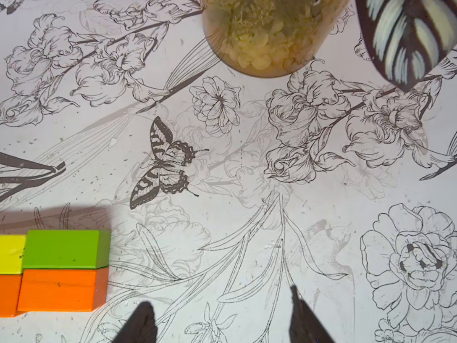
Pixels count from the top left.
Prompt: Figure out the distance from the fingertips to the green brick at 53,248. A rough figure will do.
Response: Around 8 inches, I'd say.

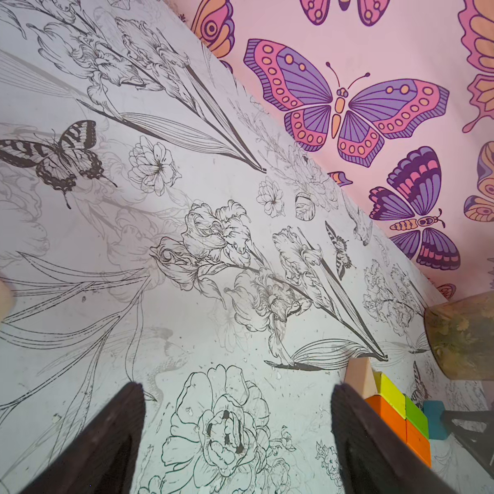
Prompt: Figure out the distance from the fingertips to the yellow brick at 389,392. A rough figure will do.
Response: Around 14 inches, I'd say.

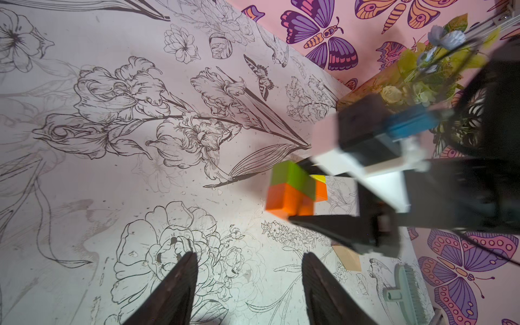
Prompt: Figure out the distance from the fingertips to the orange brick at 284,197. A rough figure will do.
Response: Around 5 inches, I'd say.

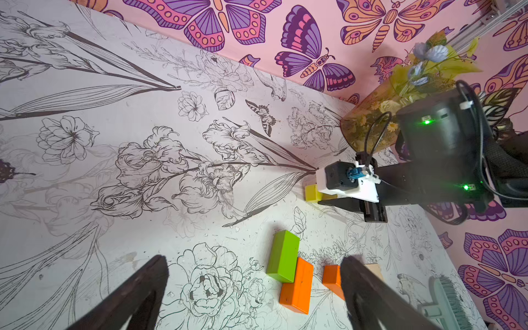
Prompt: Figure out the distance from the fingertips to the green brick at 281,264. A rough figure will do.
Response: Around 7 inches, I'd say.

